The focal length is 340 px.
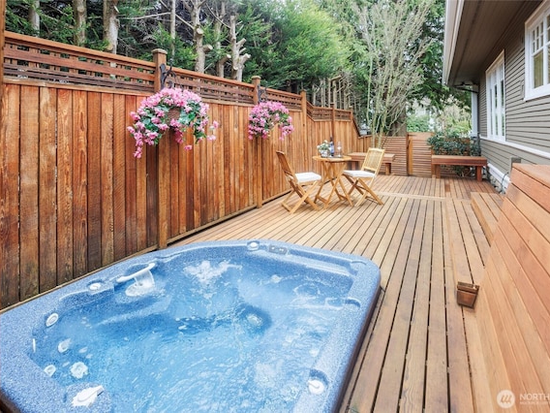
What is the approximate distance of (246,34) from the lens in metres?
7.62

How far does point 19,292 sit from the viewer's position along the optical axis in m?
2.40

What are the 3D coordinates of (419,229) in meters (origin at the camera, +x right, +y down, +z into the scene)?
(1.75, 0.27, 4.04)

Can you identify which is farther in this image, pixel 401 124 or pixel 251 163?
pixel 401 124

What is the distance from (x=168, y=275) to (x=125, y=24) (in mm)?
5409

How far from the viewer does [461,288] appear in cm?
221

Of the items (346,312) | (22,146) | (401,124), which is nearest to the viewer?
(346,312)

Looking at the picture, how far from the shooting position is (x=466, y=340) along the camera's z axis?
1842 mm

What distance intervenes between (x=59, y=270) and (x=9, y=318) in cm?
72

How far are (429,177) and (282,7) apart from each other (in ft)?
18.7

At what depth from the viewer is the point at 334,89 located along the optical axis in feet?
38.2

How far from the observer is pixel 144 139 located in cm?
310

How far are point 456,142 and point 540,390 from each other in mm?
9489

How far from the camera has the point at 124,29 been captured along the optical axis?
250 inches

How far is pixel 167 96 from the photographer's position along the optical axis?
10.4 feet

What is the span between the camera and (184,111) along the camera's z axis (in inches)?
129

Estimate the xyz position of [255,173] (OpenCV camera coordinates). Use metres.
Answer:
(-0.31, -0.52, 5.24)

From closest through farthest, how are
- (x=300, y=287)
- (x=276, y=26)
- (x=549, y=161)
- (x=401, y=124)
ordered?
(x=300, y=287), (x=549, y=161), (x=276, y=26), (x=401, y=124)

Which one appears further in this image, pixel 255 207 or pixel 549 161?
pixel 255 207

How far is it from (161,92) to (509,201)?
2970 millimetres

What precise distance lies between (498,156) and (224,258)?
619cm

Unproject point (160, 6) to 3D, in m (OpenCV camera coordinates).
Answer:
(-2.40, -4.19, 7.03)
